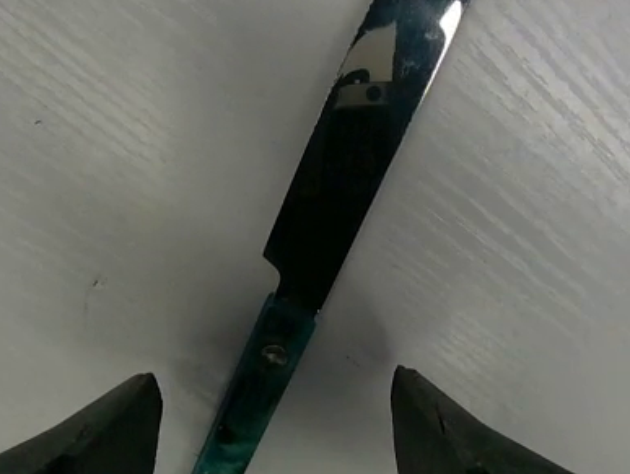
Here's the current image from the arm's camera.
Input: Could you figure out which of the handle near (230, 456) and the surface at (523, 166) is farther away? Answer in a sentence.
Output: I think the handle near (230, 456).
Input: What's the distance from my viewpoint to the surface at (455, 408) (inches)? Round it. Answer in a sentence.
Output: It's roughly 4 in from the lens.
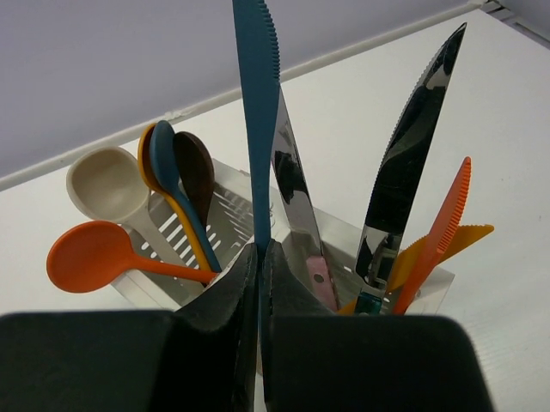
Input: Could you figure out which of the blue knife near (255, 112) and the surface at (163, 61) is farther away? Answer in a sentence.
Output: I think the surface at (163, 61).
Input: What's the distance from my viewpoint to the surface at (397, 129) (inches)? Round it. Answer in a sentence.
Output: It's roughly 5 in from the lens.
